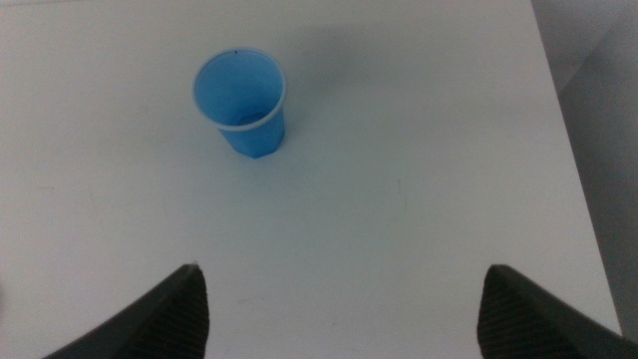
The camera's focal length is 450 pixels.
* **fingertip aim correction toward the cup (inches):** 3.0 to the left, 0.1 up
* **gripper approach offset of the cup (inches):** 11.9
